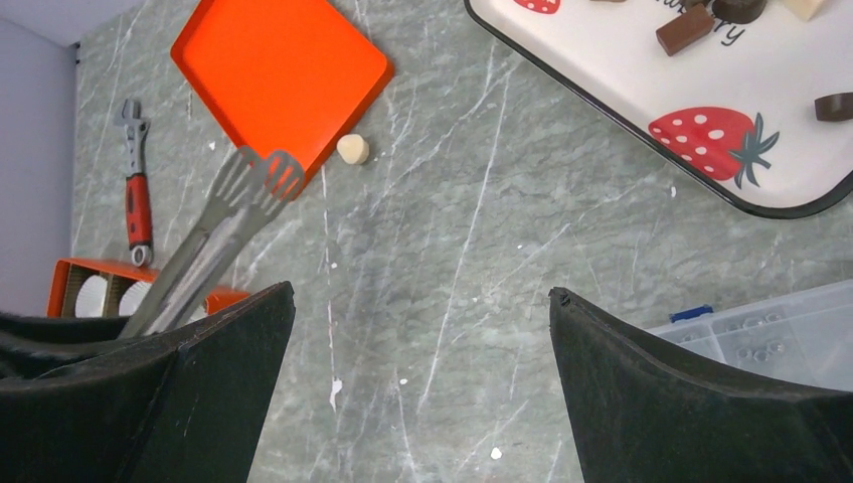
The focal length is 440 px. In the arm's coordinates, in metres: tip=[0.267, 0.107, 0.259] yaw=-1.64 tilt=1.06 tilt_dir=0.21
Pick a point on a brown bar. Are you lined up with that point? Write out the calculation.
Brown bar: pixel (691, 25)
Going straight down, the gripper lands at: (557, 295)
Offset right in the image ≈ 0.112 m
Offset up in the image ≈ 0.204 m
Image right, in the arm's axes = (cos(yaw), sin(yaw)) = (cos(-1.64), sin(-1.64)) = (-0.069, -0.998)
Image up, in the arm's axes = (-sin(yaw), cos(yaw)) = (0.998, -0.069)
Move = offset right × image right + offset up × image up = 0.112 × (-0.069, -0.998) + 0.204 × (0.998, -0.069) = (0.196, -0.126) m
Goal = tip + move = (0.267, 0.107) + (0.196, -0.126) = (0.463, -0.019) m
Distance to move = √(0.196² + (-0.126)²) = 0.233 m
Lined up (within 0.02 m)? 0.233 ≥ 0.02, so no
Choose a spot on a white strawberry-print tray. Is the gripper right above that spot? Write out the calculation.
White strawberry-print tray: pixel (715, 103)
Going straight down, the gripper lands at: (557, 295)
Offset right in the image ≈ 0.125 m
Offset up in the image ≈ 0.146 m
Image right, in the arm's axes = (cos(yaw), sin(yaw)) = (cos(-1.64), sin(-1.64)) = (-0.069, -0.998)
Image up, in the arm's axes = (-sin(yaw), cos(yaw)) = (0.998, -0.069)
Move = offset right × image right + offset up × image up = 0.125 × (-0.069, -0.998) + 0.146 × (0.998, -0.069) = (0.137, -0.135) m
Goal = tip + move = (0.267, 0.107) + (0.137, -0.135) = (0.404, -0.028) m
Distance to move = √(0.137² + (-0.135)²) = 0.192 m
Lined up (within 0.02 m)? 0.192 ≥ 0.02, so no
